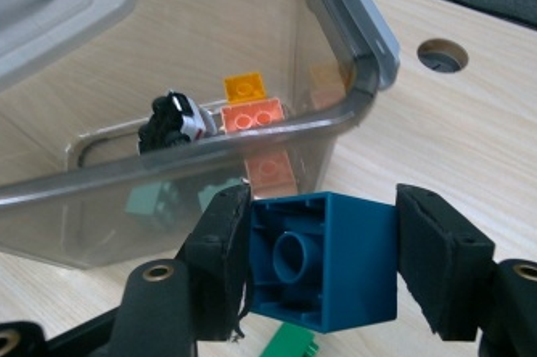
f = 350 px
Relative to the toy building block at (243, 86), does the blue block at (323, 242) belong to the background or the foreground of the shot?
The foreground

When handing tools across in bottom-to-top image order, which of the toy building block at (243, 86) or the blue block at (323, 242) passes over first?
The blue block

